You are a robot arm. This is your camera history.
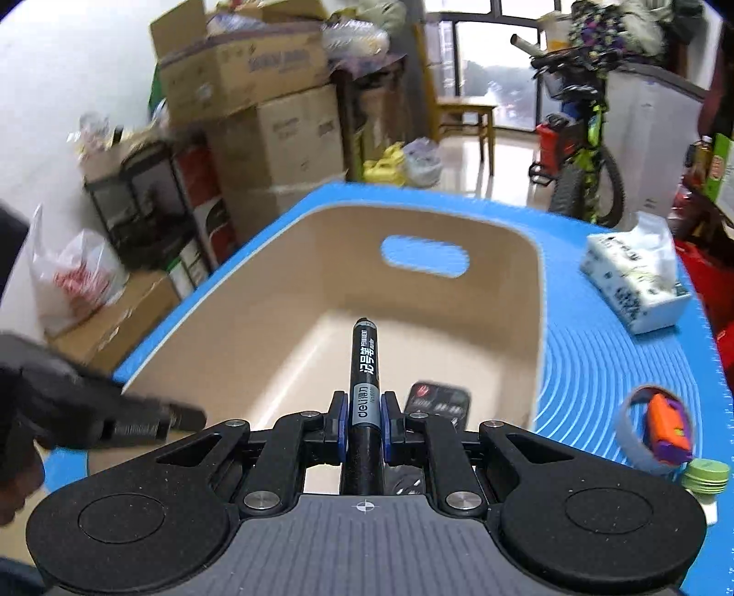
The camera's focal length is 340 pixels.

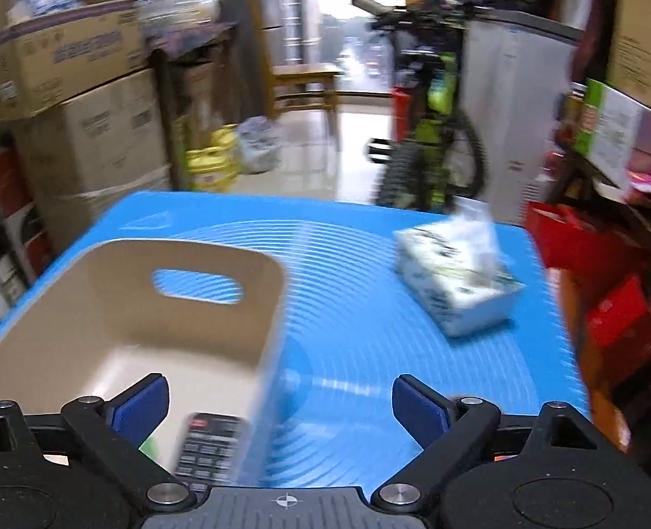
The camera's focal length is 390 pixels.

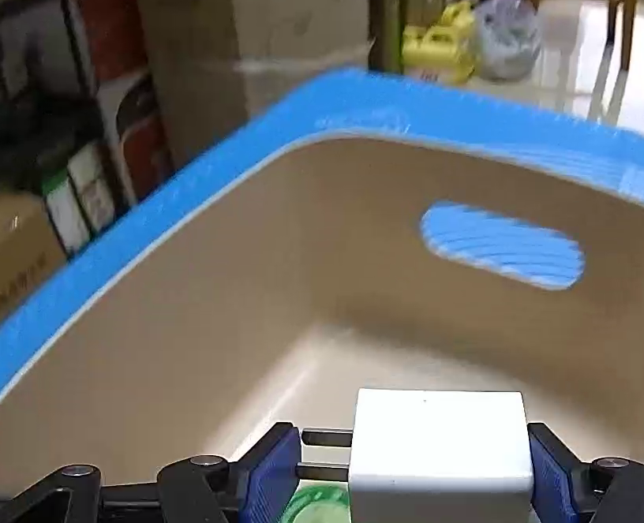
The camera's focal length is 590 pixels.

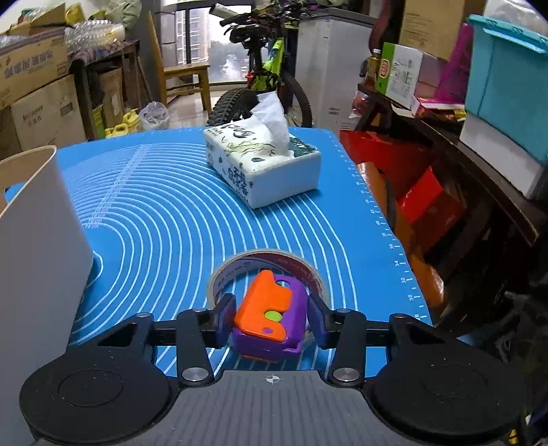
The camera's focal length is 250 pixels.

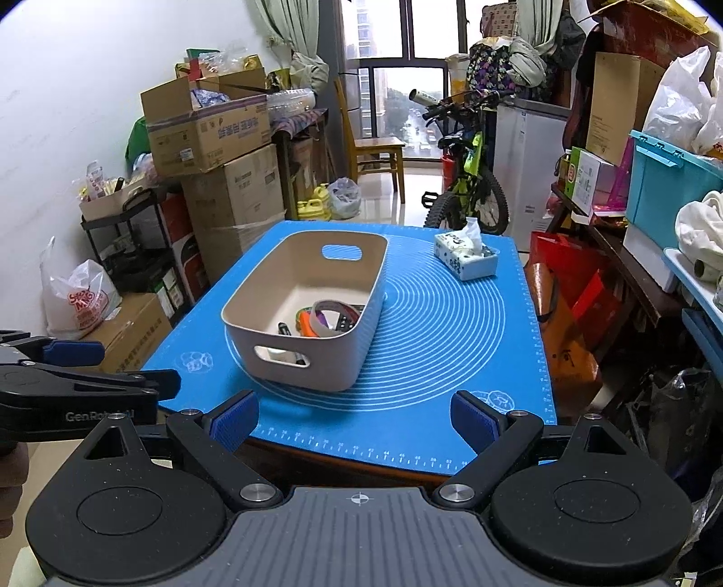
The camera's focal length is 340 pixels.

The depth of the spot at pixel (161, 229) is 1.164 meters.
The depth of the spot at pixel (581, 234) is 1.203 meters.
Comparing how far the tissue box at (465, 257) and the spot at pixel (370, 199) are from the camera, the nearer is the tissue box at (465, 257).
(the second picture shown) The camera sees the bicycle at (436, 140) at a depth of 0.933 meters.
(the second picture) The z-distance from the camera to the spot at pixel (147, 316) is 0.351 meters.
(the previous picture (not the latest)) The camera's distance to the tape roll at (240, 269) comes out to 0.202 meters.
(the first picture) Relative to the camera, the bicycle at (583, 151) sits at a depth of 0.720 meters.
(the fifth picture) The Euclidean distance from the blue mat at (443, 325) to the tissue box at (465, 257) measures 0.174 meters.
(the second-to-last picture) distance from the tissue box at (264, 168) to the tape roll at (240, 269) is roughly 0.100 meters
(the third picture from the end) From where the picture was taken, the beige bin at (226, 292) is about 0.264 meters away.
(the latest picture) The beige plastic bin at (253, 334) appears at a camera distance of 0.412 meters.
